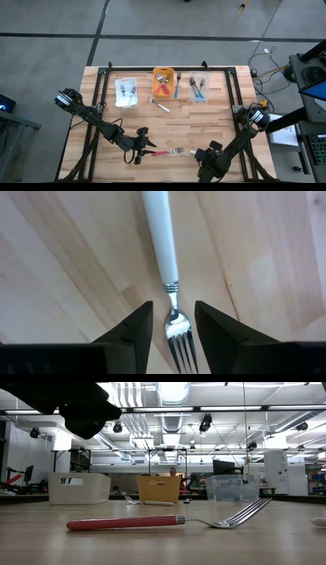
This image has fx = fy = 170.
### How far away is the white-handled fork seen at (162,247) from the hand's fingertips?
1.8 inches

